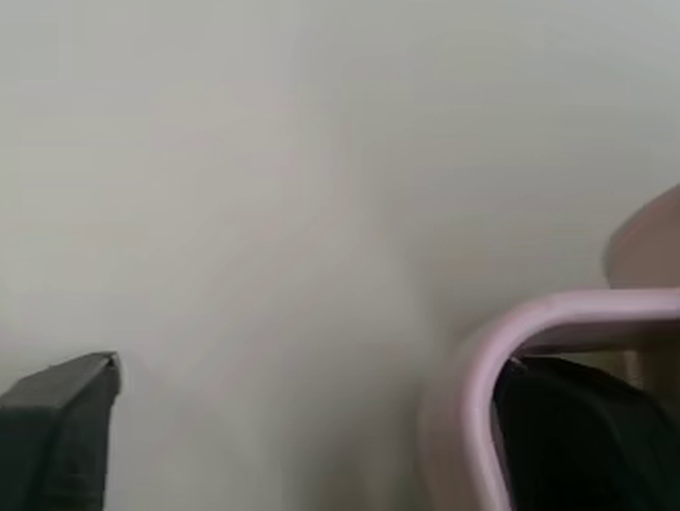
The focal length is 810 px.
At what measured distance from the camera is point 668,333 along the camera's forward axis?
8.4 cm

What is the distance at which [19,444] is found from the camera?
0.215 feet

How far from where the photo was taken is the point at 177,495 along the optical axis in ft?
0.31

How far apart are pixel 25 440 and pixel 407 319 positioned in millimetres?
64

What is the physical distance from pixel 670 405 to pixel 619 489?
0.01 meters

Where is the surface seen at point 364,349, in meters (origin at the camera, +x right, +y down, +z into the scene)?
(0.003, 0.013, 0.113)

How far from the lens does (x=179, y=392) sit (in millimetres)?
101

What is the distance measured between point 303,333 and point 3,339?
0.129 ft

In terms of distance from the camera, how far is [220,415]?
10.2 cm

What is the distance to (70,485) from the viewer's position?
0.235 ft

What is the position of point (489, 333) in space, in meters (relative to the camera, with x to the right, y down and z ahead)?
(0.014, 0.008, 0.080)

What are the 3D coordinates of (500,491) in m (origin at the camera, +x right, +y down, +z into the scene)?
(0.015, 0.022, 0.076)

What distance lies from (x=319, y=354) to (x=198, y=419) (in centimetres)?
2.0

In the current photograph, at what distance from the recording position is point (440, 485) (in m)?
0.08

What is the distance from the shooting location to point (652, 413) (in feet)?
0.25

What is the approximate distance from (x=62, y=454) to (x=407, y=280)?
0.210 feet

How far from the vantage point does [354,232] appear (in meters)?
0.12
